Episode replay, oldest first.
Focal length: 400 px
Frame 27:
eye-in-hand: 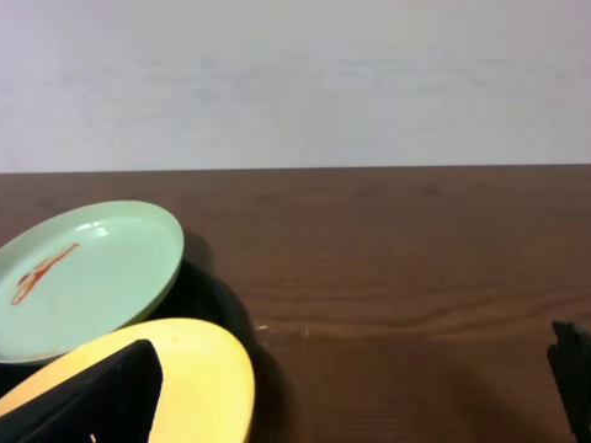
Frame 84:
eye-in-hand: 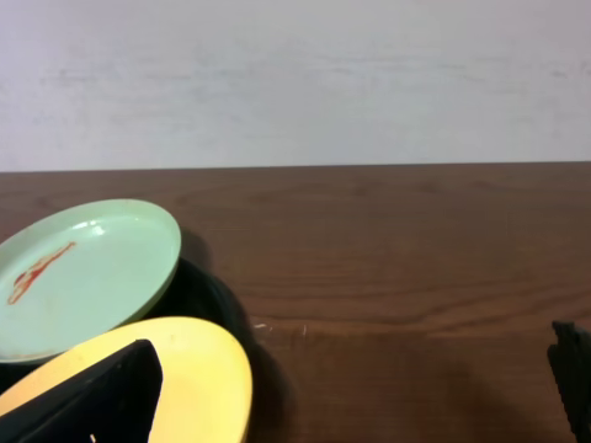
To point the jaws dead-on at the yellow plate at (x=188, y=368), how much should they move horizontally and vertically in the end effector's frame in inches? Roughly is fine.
4 inches to the left, then 5 inches down

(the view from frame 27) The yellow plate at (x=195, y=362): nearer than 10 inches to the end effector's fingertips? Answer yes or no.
yes

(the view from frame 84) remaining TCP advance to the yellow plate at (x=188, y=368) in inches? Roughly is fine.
about 5 inches

